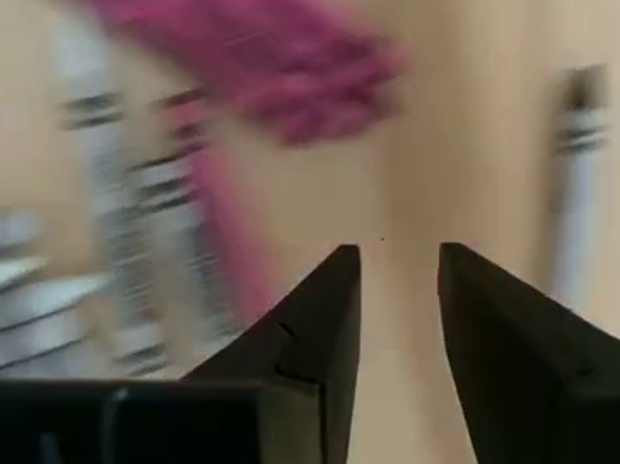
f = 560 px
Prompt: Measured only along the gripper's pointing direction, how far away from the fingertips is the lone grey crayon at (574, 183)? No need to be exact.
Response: 2 in.

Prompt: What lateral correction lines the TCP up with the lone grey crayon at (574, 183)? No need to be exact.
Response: Right by 2 in.

